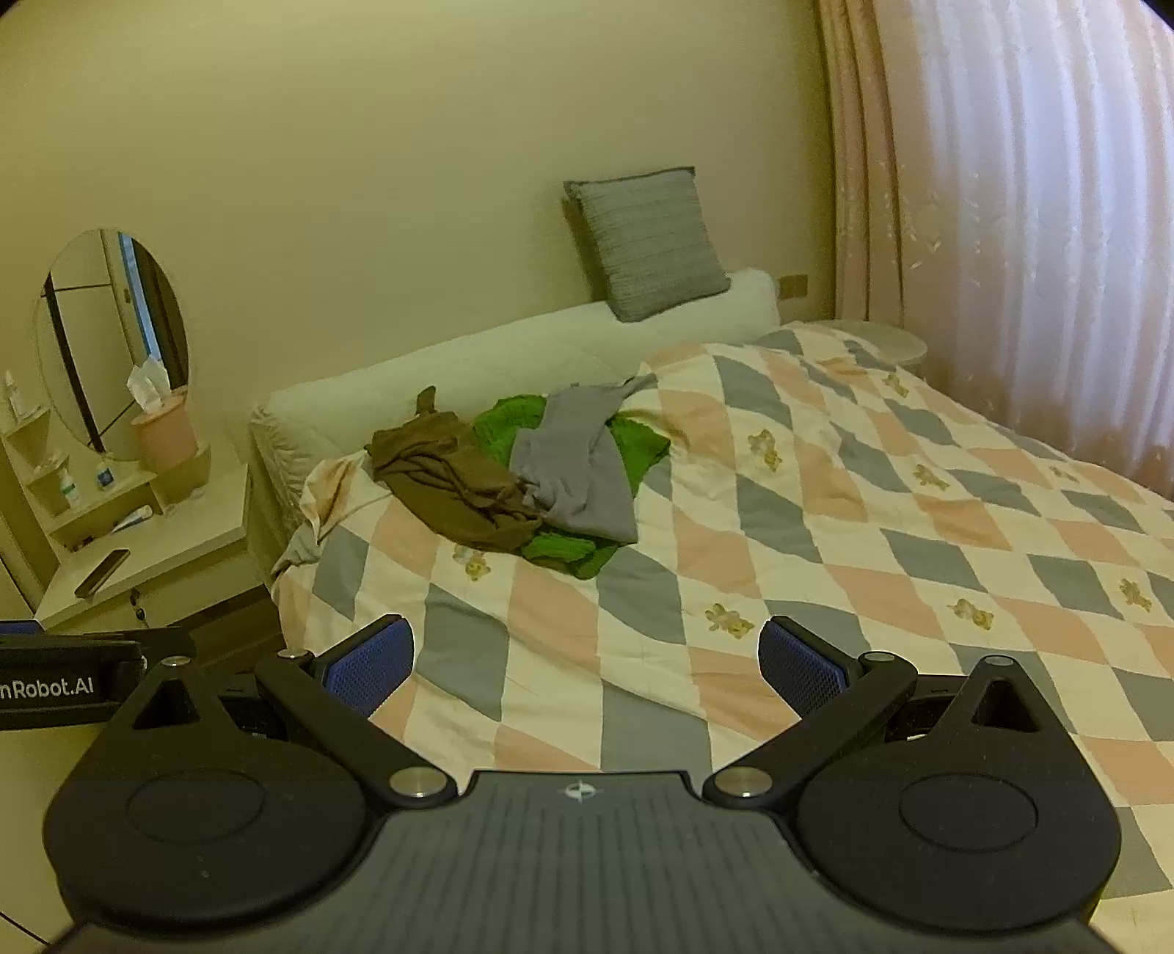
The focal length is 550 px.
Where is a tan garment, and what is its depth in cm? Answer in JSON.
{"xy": [434, 465], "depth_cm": 85.9}
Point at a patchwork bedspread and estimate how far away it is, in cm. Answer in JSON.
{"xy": [821, 488], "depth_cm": 87.0}
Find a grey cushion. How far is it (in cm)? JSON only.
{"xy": [646, 223], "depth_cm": 128.9}
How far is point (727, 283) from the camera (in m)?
1.459
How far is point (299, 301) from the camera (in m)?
1.044
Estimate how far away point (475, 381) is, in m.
1.147
